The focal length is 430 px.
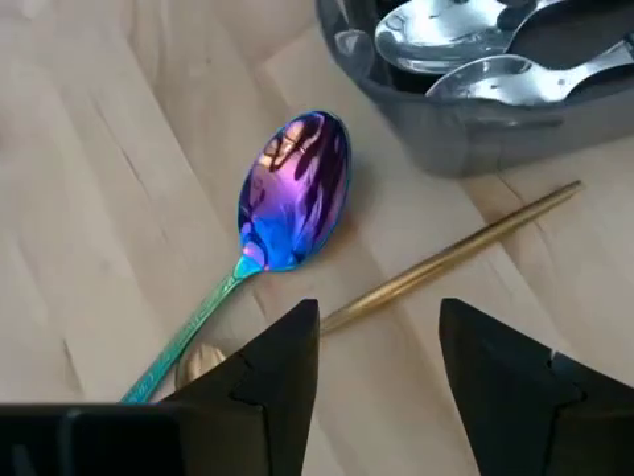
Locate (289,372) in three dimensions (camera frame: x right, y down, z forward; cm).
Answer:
(-0.4, 2.2, 7.0)

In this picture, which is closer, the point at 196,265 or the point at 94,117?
the point at 196,265

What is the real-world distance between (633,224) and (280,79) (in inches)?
5.80

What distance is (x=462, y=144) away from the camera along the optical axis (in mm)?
145

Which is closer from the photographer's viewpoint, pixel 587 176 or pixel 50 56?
pixel 587 176

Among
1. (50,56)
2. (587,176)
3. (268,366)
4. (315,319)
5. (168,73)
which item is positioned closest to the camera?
(268,366)

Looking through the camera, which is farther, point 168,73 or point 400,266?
point 168,73

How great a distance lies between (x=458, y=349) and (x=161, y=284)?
0.139 meters

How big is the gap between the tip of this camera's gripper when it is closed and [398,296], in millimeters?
51

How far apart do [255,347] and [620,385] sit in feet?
0.193

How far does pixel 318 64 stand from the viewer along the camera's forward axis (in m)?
0.184

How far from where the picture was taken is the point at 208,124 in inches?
7.74

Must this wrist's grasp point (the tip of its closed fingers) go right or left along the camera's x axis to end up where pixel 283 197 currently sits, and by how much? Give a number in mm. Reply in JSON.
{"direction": "left", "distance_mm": 29}

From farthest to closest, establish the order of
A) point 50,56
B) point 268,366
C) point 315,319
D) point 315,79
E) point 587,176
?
point 50,56, point 315,79, point 587,176, point 315,319, point 268,366

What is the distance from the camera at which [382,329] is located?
158mm

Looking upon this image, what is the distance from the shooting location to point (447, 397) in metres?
0.147

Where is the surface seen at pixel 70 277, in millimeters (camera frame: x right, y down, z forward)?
(-115, 18, 208)

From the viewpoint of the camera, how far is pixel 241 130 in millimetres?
191

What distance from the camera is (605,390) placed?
0.195ft

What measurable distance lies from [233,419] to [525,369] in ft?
0.155

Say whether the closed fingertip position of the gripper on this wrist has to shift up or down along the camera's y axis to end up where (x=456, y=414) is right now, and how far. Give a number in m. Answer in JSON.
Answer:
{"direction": "down", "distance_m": 0.042}

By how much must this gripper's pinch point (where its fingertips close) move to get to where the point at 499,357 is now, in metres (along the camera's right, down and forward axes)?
(0.015, 0.002, -0.034)

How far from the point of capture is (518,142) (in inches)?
5.59

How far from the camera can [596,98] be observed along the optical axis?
135 mm

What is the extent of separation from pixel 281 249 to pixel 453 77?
85 millimetres

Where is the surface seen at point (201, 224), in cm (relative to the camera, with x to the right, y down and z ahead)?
(-5.0, -0.6, 19.0)

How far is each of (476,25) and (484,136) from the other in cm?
4.0
